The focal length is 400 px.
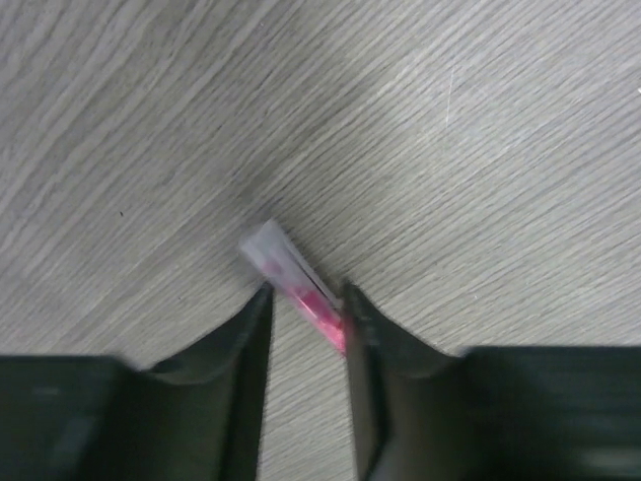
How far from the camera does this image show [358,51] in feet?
0.36

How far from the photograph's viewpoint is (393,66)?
0.11 m

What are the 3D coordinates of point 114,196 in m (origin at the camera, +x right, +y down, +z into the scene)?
(-0.070, -0.015, 0.134)

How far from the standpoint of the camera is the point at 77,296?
0.509 ft

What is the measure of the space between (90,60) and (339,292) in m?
0.11

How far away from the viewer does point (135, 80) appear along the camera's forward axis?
0.379 ft

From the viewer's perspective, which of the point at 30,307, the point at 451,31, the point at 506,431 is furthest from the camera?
the point at 30,307

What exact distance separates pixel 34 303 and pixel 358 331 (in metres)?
0.14

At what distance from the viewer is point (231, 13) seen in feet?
0.35

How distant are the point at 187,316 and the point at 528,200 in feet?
0.44

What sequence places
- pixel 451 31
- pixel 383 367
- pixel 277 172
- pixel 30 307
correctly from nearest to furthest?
1. pixel 383 367
2. pixel 451 31
3. pixel 277 172
4. pixel 30 307

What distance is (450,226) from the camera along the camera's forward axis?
13.8 cm

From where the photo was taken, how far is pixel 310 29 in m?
0.11

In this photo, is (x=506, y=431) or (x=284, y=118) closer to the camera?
(x=506, y=431)

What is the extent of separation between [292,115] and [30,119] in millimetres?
81

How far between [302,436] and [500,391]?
0.19 metres

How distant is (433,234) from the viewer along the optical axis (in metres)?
0.14

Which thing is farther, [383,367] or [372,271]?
[372,271]

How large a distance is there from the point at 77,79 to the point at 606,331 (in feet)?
0.69

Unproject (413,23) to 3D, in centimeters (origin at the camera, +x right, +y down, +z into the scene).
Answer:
(2.5, -5.9, 10.7)

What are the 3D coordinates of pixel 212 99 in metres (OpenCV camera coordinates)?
(-0.032, -0.042, 0.118)

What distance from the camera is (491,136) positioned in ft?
0.40

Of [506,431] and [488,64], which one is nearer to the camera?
[506,431]
